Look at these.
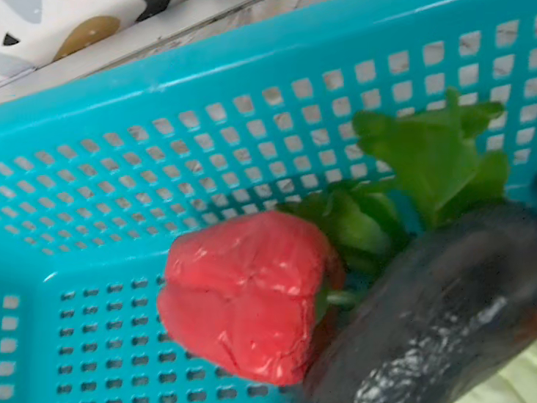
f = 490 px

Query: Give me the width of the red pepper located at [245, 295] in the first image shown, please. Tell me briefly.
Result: 0.064 m wide.
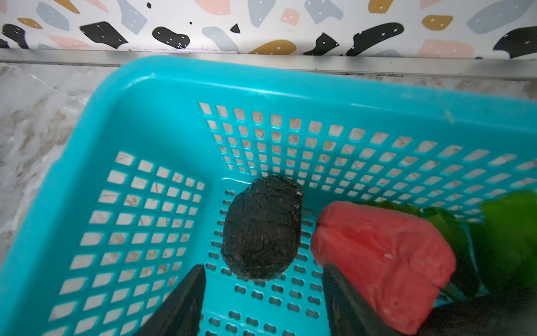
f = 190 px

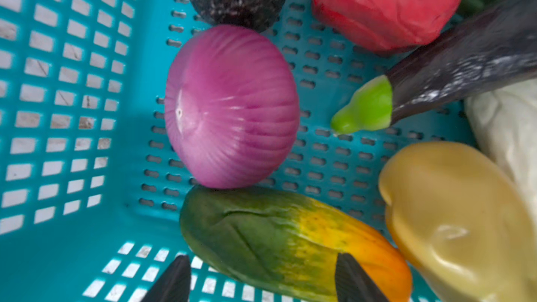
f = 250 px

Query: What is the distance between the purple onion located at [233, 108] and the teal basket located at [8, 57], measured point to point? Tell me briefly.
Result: About 0.089 m.
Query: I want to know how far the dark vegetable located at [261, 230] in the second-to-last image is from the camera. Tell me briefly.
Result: Close to 0.121 m.
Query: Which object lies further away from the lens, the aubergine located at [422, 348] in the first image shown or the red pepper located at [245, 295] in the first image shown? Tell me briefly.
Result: the red pepper
